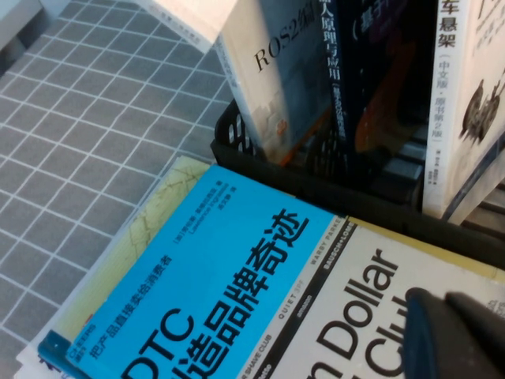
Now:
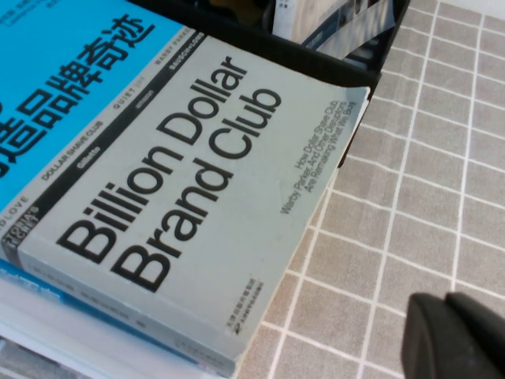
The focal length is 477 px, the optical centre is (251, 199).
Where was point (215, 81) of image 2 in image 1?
[367, 280]
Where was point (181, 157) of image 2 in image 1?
[341, 375]
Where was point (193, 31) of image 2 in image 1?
[343, 221]
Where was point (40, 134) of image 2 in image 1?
[224, 351]
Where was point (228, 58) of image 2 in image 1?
[378, 250]
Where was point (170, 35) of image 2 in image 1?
[322, 229]
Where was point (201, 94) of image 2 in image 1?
[355, 297]
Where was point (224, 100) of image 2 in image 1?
[377, 303]
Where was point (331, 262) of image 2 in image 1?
out of view
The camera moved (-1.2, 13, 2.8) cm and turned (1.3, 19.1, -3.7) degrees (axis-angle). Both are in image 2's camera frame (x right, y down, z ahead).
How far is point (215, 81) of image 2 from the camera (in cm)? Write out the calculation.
In image 1: (367, 280)
Lens distortion: small
With the camera's turn undone = (367, 280) rotated by (-1.3, -19.1, 3.7) degrees = (200, 291)
Parallax in y = 291 - 81 = 210 px
Pixels from centre = 291 - 199 = 92 px
Depth = (focal length * move down - pixels from centre * move ahead) / parallax = (477 * 13 - 92 * 2.8) / 210 = (6201 - 257.6) / 210 = 5943.4 / 210 = 28.3 cm
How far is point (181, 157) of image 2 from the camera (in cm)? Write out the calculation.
In image 1: (341, 375)
Lens distortion: small
With the camera's turn undone = (341, 375) rotated by (-1.3, -19.1, 3.7) degrees = (169, 387)
Parallax in y = 387 - 157 = 230 px
Pixels from centre = 387 - 199 = 188 px
Depth = (focal length * move down - pixels from centre * move ahead) / parallax = (477 * 13 - 188 * 2.8) / 230 = (6201 - 526.4) / 230 = 5674.6 / 230 = 24.7 cm
